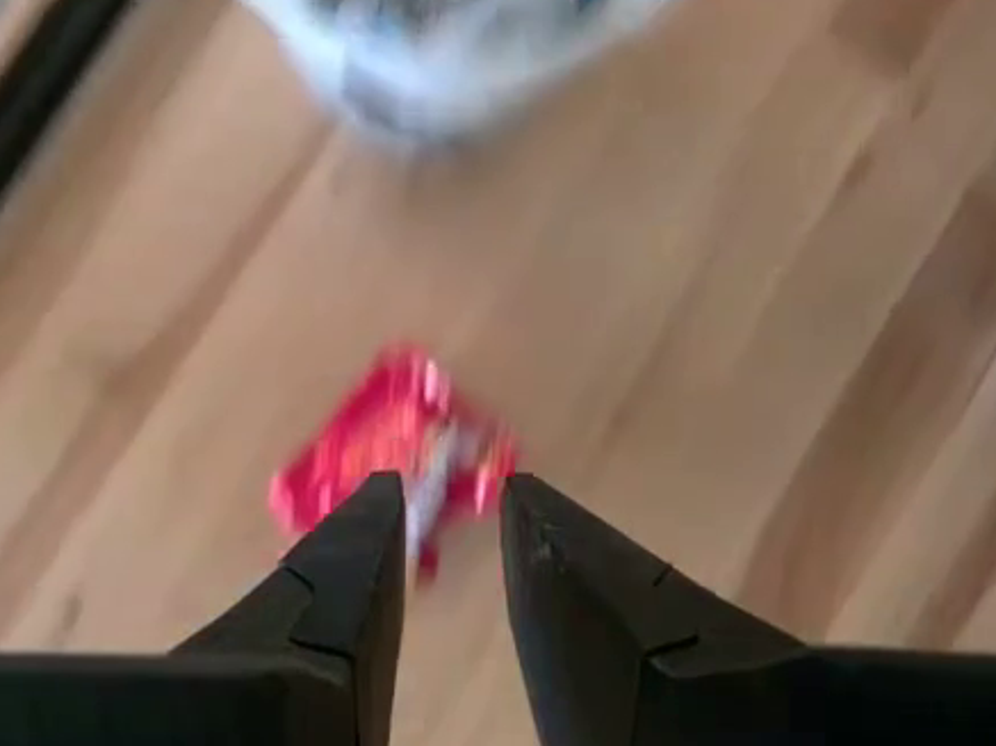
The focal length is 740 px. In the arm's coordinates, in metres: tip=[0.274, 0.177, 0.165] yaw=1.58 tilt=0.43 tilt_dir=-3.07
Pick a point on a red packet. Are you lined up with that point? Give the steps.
Red packet: at (404, 407)
Where the gripper would land: (433, 472)
Gap right in the image ~ -0.011 m
Gap up in the image ~ 0.024 m
Image right, in the arm's axes = (cos(yaw), sin(yaw)) = (cos(1.58), sin(1.58)) = (-0.009, 1.000)
Image up, in the arm's axes = (-sin(yaw), cos(yaw)) = (-1.000, -0.009)
Move = gap right * image right + gap up * image up = -0.011 * (-0.009, 1.000) + 0.024 * (-1.000, -0.009) = (-0.024, -0.011) m
Goal = tip + move = (0.274, 0.177) + (-0.024, -0.011) = (0.250, 0.166) m
Distance to move = sqrt((-0.024)**2 + (-0.011)**2) = 0.026 m
Lined up (within 0.02 m)? 0.026 >= 0.02, so no
